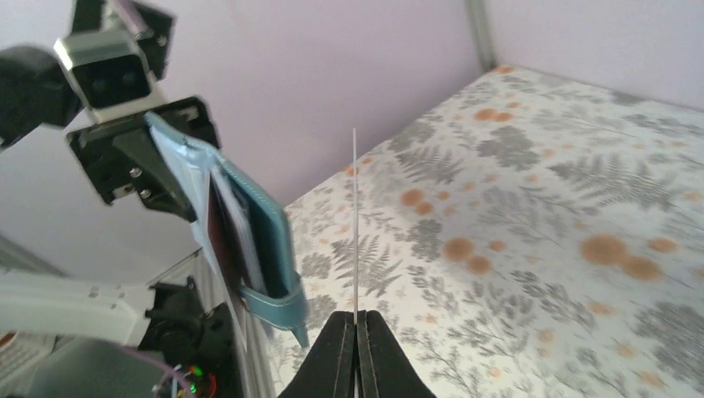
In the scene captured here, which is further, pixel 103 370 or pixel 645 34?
pixel 103 370

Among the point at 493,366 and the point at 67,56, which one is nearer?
the point at 67,56

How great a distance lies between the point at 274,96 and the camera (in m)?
0.693

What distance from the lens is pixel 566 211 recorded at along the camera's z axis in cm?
47.6

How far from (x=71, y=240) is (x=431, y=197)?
690 mm

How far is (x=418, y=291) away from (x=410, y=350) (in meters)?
0.081

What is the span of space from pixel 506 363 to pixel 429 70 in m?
0.622

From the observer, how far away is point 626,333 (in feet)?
1.157

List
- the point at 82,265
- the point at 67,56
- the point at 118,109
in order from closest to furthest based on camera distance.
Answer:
the point at 67,56 < the point at 118,109 < the point at 82,265

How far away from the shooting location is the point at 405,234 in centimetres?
57.2

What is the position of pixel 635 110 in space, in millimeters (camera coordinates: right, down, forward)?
(434, -141, 543)

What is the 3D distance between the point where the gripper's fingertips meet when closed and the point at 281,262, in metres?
0.079

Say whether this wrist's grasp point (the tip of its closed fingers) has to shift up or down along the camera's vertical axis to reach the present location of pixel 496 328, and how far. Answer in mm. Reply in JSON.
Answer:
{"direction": "down", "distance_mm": 112}

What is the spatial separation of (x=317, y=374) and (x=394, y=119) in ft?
2.608

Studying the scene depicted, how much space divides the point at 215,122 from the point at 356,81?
0.294 m

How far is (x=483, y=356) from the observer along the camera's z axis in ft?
1.299

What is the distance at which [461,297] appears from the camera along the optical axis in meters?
0.457

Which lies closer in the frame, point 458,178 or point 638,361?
point 638,361

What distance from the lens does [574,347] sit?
0.363 meters

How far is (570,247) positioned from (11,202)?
88.9 centimetres

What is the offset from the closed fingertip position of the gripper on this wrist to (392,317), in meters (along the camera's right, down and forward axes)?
(0.050, 0.122, 0.382)

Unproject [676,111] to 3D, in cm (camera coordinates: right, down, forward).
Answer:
(46.7, -13.1, 51.1)

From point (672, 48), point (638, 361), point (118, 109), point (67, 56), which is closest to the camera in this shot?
point (67, 56)

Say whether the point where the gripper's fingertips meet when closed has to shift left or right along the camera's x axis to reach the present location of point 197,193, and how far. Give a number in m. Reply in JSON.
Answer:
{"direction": "left", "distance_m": 0.097}

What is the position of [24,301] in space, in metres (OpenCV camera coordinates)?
(-0.350, 0.106, 0.376)

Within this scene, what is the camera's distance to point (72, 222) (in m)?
0.671

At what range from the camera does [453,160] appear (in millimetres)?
646
